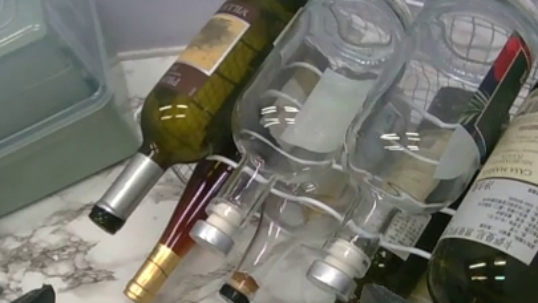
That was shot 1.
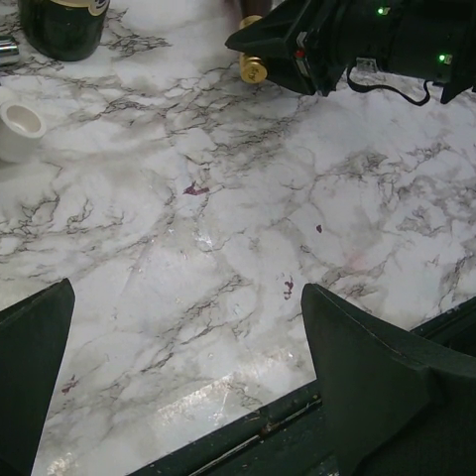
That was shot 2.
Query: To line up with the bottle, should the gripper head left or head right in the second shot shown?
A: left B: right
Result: A
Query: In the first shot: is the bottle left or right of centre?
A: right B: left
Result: B
